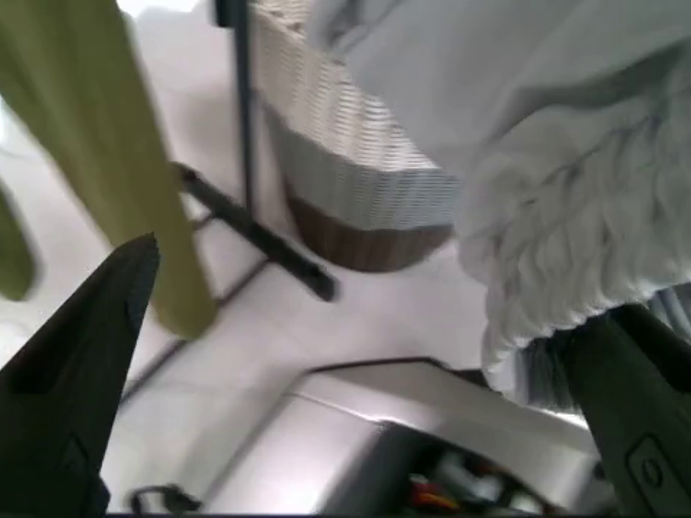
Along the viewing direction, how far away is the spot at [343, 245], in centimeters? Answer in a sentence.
The spot at [343, 245] has a depth from the camera of 79.2 centimeters.
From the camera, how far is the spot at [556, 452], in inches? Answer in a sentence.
From the viewpoint of this photo, the spot at [556, 452] is 20.2 inches away.
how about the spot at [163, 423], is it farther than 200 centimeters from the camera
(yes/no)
no
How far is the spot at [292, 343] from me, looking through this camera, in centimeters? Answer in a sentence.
The spot at [292, 343] is at a depth of 79.2 centimeters.
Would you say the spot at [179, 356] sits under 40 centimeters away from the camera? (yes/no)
no
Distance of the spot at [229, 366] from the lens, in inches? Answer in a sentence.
Relative to the camera, the spot at [229, 366] sits at a depth of 29.7 inches.
